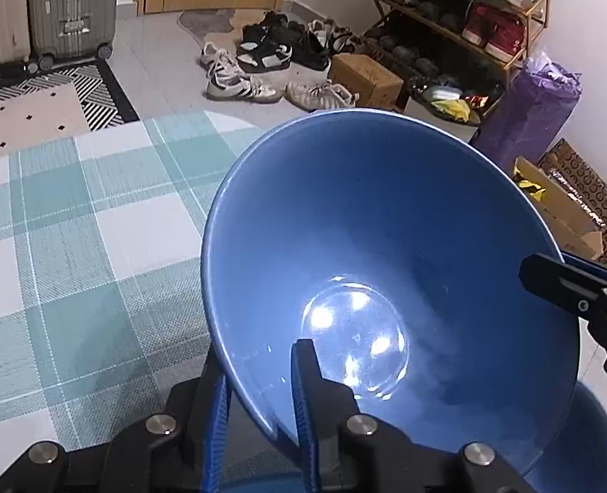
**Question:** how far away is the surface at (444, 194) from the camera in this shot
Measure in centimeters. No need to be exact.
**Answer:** 20cm

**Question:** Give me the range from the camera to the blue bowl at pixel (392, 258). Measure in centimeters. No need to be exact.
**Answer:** 21cm

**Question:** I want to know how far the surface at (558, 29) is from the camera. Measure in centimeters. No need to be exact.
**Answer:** 130cm

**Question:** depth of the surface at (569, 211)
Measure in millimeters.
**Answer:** 1153mm

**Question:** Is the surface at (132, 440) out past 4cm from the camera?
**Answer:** yes

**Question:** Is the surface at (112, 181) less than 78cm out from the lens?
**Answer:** yes

